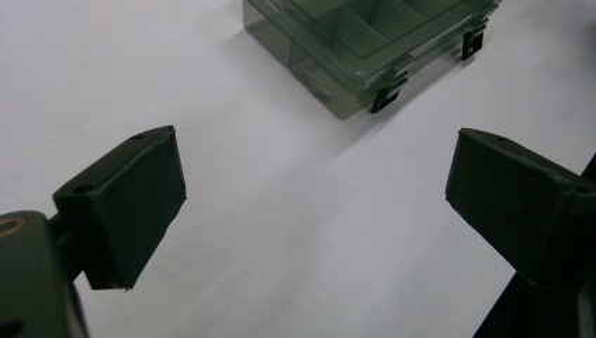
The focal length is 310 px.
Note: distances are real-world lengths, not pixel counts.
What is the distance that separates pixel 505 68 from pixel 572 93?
0.219ft

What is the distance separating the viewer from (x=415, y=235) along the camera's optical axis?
0.635 ft

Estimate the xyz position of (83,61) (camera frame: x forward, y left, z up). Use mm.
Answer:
(222, 158, 79)

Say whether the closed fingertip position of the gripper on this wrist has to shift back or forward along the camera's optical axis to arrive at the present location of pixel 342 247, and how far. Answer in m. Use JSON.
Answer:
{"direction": "forward", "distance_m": 0.075}

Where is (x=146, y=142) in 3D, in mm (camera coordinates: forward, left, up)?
(85, 42, 7)

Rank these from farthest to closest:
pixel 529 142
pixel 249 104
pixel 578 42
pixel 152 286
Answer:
1. pixel 578 42
2. pixel 529 142
3. pixel 249 104
4. pixel 152 286

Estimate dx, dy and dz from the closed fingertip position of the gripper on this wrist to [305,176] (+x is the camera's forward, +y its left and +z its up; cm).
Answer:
(9.5, 0.0, -1.0)

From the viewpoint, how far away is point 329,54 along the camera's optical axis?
202mm

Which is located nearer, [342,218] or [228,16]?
[342,218]

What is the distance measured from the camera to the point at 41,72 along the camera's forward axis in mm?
212

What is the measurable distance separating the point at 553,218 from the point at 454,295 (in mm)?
137

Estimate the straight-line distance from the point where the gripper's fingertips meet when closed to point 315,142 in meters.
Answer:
0.111

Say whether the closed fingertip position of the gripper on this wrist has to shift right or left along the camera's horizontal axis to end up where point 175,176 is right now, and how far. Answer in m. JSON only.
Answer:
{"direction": "left", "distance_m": 0.043}

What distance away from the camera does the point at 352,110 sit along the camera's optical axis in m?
0.228

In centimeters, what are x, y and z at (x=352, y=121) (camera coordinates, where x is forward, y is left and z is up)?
(23.1, -4.1, 3.6)

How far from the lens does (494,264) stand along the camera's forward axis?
193 mm

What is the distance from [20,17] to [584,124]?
474mm

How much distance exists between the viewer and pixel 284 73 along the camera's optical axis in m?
0.245

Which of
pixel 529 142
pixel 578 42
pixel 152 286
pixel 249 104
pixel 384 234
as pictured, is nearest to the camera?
pixel 152 286

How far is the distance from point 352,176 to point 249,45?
141mm

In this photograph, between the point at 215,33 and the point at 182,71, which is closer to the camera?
the point at 182,71

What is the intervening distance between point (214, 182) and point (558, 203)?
16.7 centimetres

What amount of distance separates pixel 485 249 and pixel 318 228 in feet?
0.364

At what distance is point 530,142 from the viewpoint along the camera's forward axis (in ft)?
0.815

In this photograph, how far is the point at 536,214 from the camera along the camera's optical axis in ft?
0.224

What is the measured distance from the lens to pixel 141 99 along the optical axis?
21.4 cm

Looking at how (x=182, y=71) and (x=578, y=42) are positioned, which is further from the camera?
(x=578, y=42)
